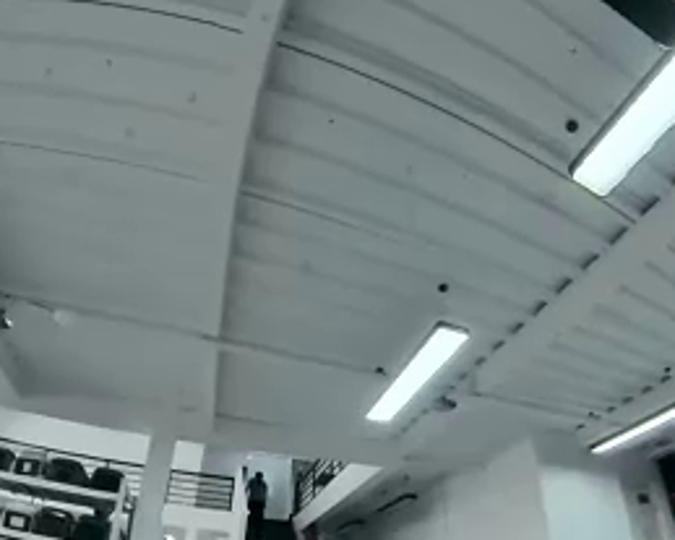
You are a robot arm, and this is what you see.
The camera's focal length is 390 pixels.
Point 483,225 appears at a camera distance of 2005 mm.
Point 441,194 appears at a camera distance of 1908 mm.
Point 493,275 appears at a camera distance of 2236 mm.
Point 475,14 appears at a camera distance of 1354 mm.
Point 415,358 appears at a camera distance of 2195 mm.
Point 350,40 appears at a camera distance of 1488 mm.
